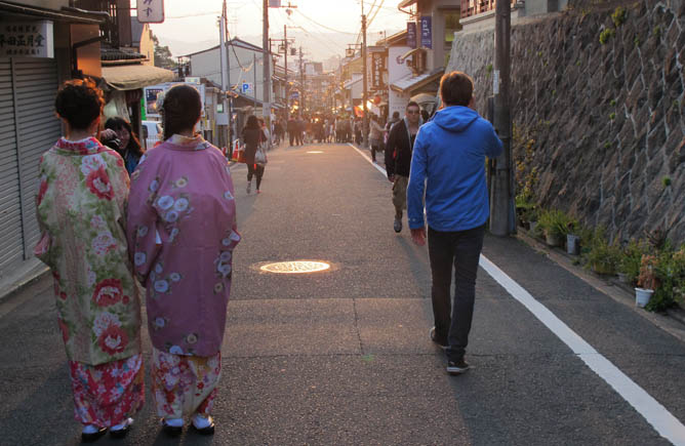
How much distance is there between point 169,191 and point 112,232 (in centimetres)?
40

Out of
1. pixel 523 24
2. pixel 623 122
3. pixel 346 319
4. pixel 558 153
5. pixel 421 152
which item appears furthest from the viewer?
pixel 523 24

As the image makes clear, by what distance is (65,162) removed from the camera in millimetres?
4004

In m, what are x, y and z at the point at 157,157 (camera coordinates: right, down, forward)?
(-0.94, -0.33, 3.94)

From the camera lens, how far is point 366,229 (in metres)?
11.9

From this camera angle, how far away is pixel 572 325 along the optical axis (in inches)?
250

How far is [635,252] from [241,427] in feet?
17.6

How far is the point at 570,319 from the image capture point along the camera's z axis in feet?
21.5

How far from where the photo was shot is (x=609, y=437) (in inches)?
161

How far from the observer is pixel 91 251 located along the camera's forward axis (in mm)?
3990

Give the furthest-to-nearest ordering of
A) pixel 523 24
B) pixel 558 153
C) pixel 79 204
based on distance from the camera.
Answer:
pixel 523 24
pixel 558 153
pixel 79 204

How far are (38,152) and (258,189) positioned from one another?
7.80 m

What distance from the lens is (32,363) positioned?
5.50m

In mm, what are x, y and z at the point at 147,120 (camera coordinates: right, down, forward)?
(-7527, -3951, 30000)

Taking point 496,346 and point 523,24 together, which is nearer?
point 496,346

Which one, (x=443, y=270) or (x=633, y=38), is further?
(x=633, y=38)

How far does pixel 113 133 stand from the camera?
654cm

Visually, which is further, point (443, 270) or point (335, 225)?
point (335, 225)

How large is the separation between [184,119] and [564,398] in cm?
274

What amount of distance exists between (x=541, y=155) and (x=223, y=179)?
9.61 metres

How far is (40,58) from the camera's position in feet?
35.3

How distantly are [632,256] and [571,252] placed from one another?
1.48m

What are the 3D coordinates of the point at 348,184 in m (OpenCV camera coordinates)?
(0.14, -0.98, 19.50)
